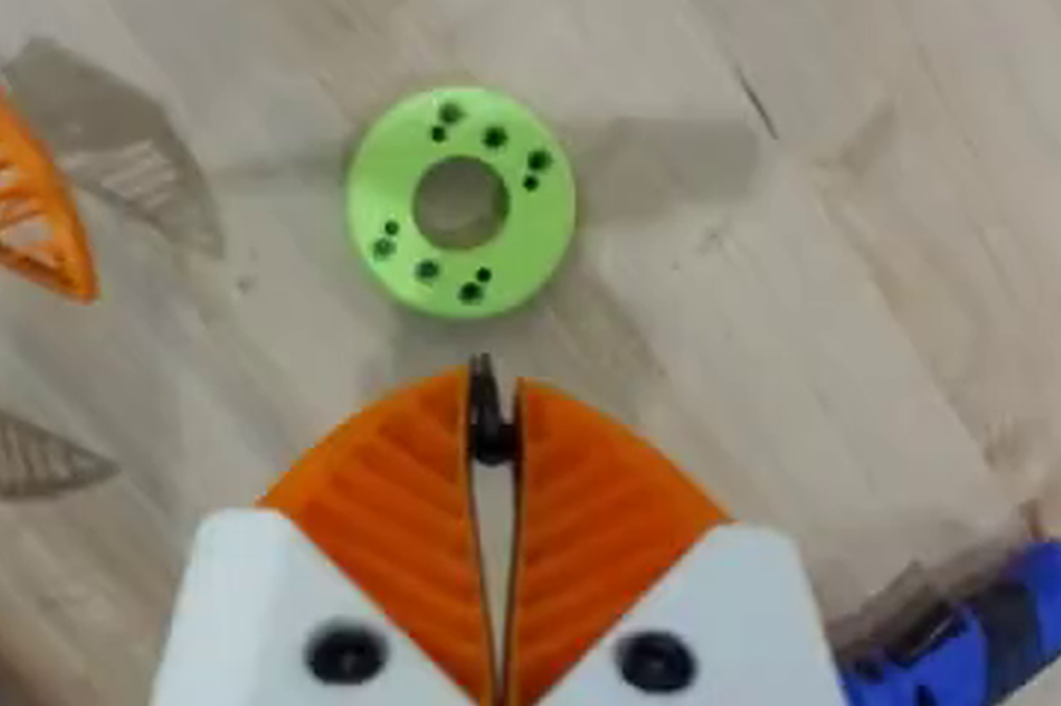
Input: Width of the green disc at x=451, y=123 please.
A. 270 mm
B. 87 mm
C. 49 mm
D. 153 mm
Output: B
